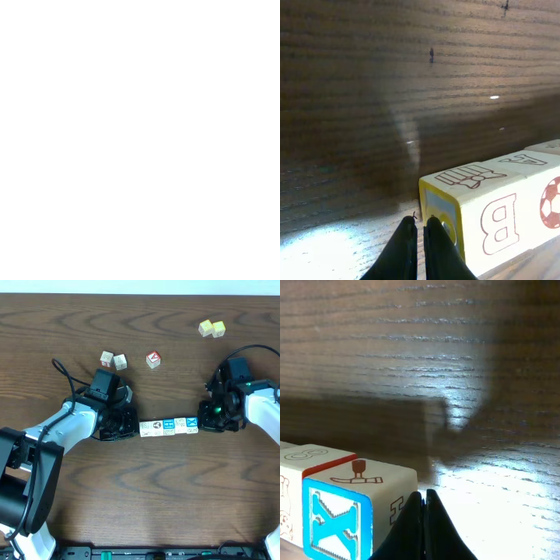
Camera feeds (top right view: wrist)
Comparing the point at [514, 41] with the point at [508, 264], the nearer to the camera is the point at [514, 41].
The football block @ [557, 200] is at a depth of 0.102 meters.
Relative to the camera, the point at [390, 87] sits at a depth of 0.084 meters.
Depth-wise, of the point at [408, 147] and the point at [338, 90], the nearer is the point at [338, 90].
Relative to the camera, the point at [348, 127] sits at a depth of 0.080 meters.
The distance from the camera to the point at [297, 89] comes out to 0.069 meters.
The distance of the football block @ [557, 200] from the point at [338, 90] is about 0.093 meters.
